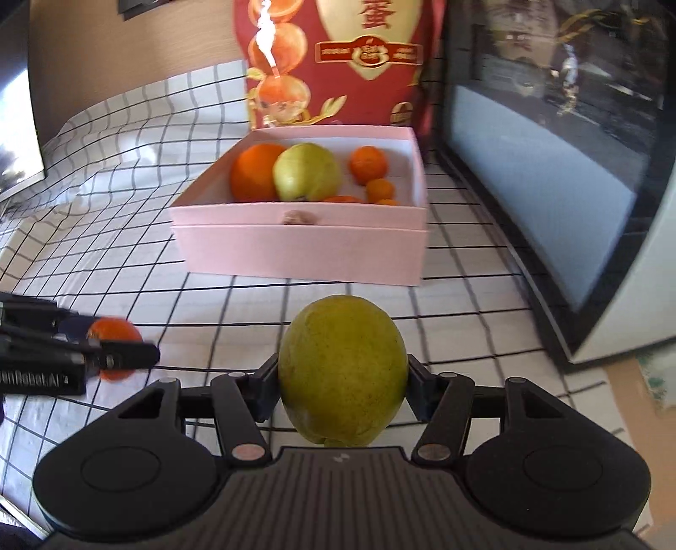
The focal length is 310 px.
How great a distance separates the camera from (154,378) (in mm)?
187

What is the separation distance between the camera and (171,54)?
0.358 meters

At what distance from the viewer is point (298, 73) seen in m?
0.318

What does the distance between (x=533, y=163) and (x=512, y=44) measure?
8.20 inches

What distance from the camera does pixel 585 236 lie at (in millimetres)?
146

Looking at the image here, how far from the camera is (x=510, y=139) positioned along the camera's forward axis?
225 millimetres

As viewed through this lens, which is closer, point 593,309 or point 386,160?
point 593,309

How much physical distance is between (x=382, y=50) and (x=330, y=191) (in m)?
0.193

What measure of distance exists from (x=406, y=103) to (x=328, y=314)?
321 mm

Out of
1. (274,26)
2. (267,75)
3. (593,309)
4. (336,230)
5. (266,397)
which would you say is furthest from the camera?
(267,75)

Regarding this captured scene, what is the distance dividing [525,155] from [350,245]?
0.527 feet

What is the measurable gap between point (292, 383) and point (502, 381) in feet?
0.470

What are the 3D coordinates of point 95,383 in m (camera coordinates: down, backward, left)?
(0.077, -0.180, 0.190)

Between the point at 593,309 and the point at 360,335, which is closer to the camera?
the point at 360,335

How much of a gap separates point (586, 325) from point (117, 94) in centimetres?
70.9

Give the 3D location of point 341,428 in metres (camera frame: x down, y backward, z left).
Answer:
(0.049, -0.100, 0.000)

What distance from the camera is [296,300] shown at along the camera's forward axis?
23.7 cm

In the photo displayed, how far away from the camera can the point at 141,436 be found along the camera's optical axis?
53 millimetres

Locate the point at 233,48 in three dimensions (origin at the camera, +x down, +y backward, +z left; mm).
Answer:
(-367, -368, 168)

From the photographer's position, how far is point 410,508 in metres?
0.041

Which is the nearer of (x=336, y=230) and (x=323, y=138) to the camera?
(x=336, y=230)

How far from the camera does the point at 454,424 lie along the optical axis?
65mm

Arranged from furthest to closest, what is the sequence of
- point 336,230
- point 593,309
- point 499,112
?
1. point 499,112
2. point 336,230
3. point 593,309
